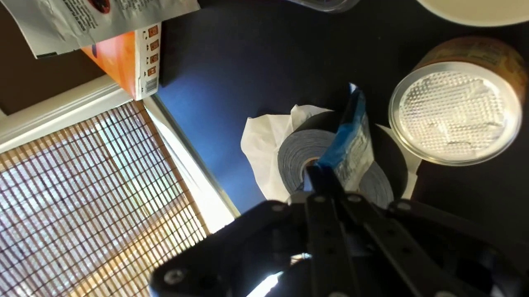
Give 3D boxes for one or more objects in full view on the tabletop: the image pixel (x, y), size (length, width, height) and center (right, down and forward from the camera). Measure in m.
1. round tin can: [461, 104], [0.086, 0.082, 0.062], [0.157, -0.041, 0.244] m

